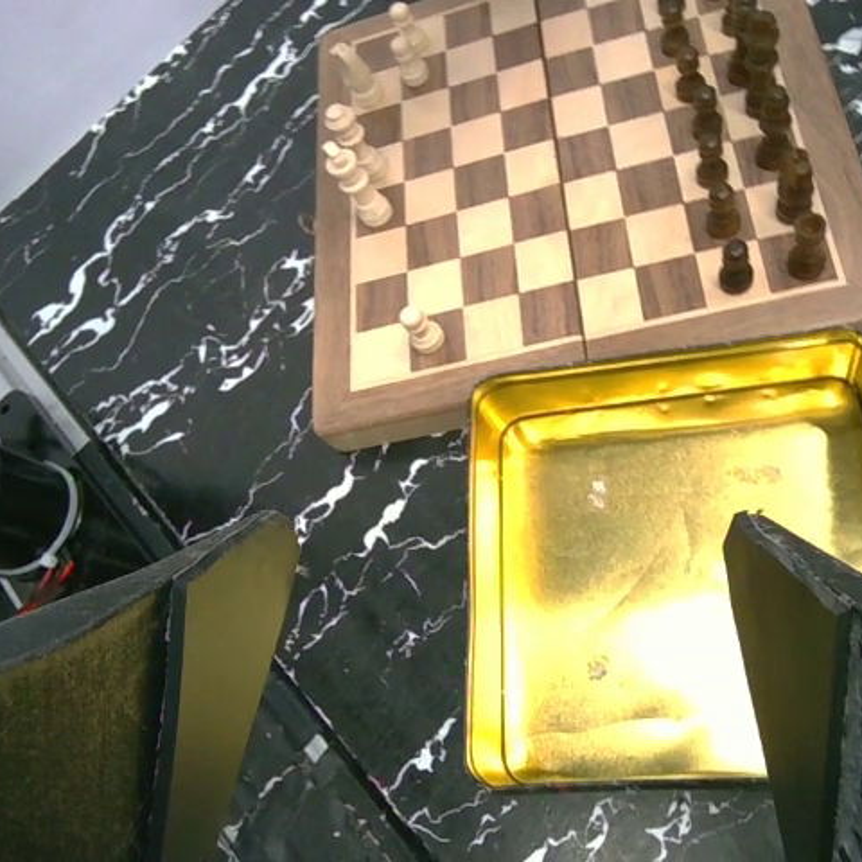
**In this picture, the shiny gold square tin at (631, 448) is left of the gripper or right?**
That's right.

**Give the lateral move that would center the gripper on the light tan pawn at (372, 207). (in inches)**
Maybe 3.2 in left.

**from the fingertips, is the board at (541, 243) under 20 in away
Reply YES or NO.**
YES

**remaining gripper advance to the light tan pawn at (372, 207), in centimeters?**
28.6 cm ahead.

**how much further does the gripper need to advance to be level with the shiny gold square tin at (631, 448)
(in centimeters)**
Looks like 15.0 cm.

